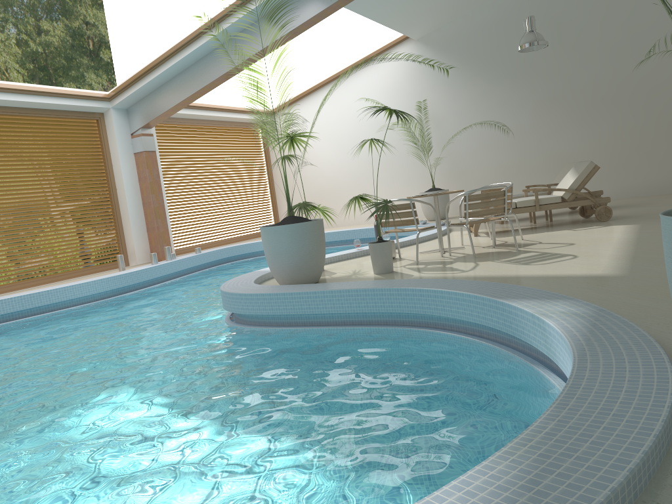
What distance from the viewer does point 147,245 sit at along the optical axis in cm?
1166

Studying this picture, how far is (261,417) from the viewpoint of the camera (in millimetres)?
3143

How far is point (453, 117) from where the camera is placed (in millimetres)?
13351

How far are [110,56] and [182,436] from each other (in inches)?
883

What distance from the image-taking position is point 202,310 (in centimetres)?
677

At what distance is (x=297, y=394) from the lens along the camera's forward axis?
11.3ft

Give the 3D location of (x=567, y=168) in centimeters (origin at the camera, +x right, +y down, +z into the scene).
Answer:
(415, -150, 1043)

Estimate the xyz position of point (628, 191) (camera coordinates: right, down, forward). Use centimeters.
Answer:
(596, -124, 1187)

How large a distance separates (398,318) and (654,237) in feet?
10.2

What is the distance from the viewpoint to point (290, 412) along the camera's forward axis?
316 centimetres

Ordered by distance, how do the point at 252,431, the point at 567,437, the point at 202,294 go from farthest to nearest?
the point at 202,294, the point at 252,431, the point at 567,437

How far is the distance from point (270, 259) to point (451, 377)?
288 centimetres

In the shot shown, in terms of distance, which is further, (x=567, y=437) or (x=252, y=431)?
(x=252, y=431)

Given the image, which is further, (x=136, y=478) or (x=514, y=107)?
(x=514, y=107)

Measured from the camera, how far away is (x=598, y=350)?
2472mm

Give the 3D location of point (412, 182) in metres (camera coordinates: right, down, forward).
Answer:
(1.85, -1.67, 14.07)

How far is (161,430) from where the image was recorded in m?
3.16

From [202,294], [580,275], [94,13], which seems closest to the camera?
[580,275]

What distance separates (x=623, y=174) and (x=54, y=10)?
1905 centimetres

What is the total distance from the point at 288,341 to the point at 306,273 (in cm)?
118

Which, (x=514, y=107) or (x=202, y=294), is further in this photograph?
(x=514, y=107)

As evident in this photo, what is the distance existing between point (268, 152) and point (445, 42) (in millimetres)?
5472

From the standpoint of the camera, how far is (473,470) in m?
1.61
